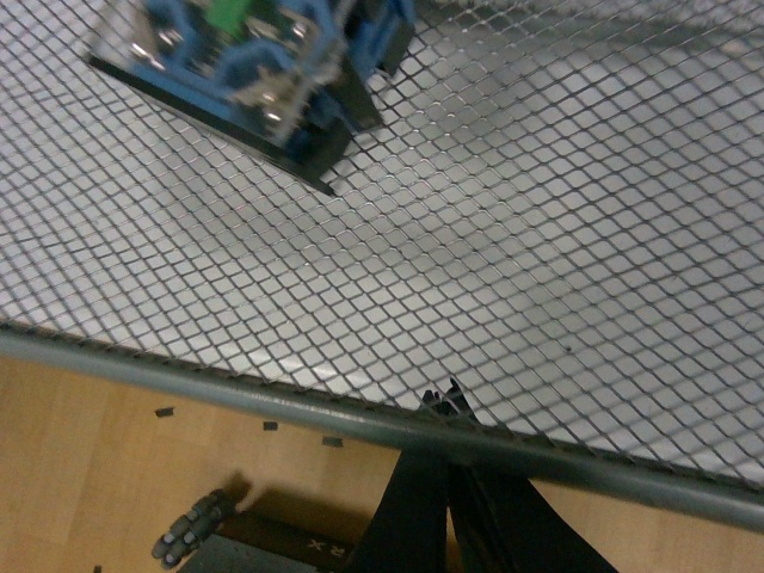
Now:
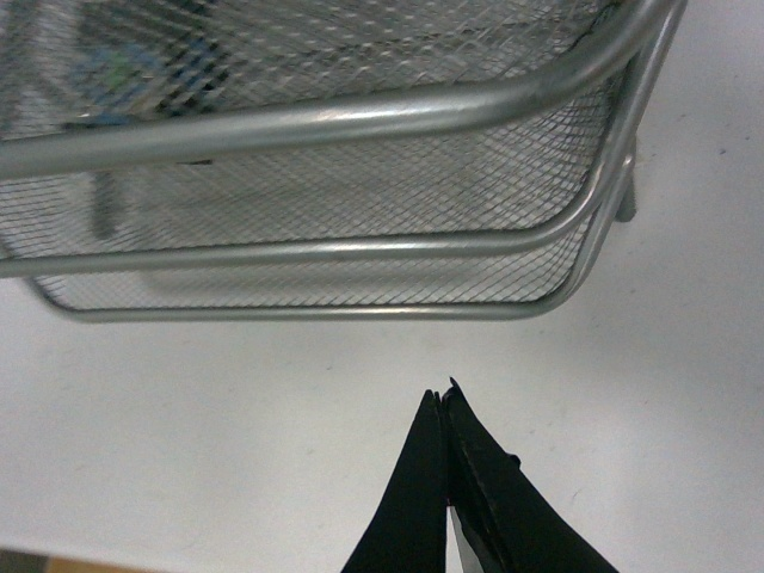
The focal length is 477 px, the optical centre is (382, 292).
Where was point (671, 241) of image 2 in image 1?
out of view
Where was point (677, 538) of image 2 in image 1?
out of view
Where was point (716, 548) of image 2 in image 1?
out of view
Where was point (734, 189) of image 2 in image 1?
out of view
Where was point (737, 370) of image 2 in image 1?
out of view
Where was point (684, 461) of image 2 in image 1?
out of view
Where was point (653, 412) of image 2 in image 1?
out of view
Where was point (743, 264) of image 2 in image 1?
out of view
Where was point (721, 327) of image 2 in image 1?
out of view
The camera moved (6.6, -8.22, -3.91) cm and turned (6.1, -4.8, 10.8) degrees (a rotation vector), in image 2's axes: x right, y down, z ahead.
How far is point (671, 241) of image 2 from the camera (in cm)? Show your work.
Match in image 1: out of view, so can't triangulate
Depth ≈ 20.1 cm
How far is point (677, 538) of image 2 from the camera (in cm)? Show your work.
Match in image 1: out of view, so can't triangulate
Depth ≈ 18.1 cm
